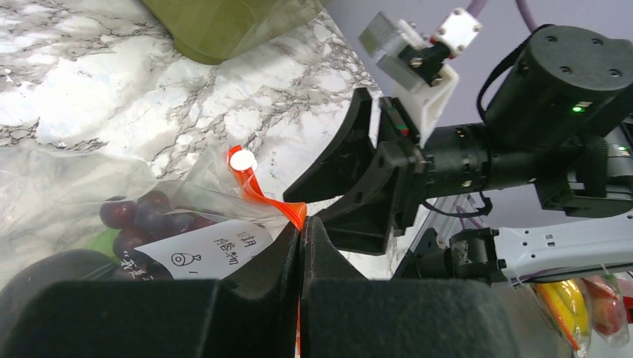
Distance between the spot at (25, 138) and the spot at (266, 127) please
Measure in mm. About 272 mm, straight-line.
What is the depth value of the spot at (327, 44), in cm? It's about 66.7 cm away.
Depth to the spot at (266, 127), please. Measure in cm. About 48.2 cm from the camera.
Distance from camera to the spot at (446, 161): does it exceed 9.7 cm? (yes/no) yes
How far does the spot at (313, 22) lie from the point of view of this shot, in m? That's 0.665 m.
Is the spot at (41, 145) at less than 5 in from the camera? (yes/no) no
